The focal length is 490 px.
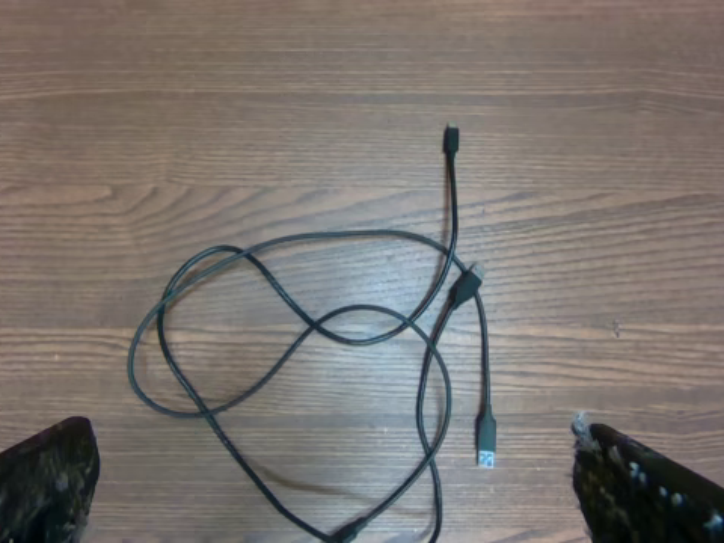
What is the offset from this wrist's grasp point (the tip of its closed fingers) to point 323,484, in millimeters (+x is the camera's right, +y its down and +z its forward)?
(-26, 136, 292)

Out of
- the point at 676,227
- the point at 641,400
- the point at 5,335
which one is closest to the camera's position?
the point at 5,335

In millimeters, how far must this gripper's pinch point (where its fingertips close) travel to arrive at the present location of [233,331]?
323

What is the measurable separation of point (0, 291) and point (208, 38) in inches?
11.27

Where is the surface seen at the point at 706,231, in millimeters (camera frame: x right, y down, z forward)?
(313, -36, 455)

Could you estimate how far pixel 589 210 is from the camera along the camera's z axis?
0.449 meters

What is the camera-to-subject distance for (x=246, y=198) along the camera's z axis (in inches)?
16.63

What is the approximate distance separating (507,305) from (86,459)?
0.380m

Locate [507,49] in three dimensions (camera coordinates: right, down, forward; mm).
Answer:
(138, -212, 471)

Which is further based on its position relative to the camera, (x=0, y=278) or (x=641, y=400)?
(x=641, y=400)

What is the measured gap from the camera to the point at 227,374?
1.295 ft

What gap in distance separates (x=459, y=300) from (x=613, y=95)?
0.253m

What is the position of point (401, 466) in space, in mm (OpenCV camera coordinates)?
(32, 157, 395)

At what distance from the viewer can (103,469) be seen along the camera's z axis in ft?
1.226

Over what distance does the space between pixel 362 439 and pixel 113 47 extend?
0.412 meters

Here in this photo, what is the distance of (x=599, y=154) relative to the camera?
46.0cm

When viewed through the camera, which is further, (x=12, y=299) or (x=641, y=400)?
(x=641, y=400)

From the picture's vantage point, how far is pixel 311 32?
0.456 meters

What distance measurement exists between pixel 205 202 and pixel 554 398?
0.339 m

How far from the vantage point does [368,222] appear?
428mm

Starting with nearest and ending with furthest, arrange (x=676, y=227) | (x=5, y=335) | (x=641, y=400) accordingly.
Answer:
(x=5, y=335)
(x=641, y=400)
(x=676, y=227)

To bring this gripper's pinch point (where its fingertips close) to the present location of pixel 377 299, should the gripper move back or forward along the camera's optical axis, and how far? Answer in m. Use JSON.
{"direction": "forward", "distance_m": 0.322}

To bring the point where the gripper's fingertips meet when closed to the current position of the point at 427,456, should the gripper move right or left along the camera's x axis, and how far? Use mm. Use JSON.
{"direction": "right", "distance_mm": 57}

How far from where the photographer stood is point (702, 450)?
16.51 inches

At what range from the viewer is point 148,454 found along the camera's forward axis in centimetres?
37.9

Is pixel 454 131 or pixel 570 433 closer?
pixel 570 433

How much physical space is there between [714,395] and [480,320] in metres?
0.211
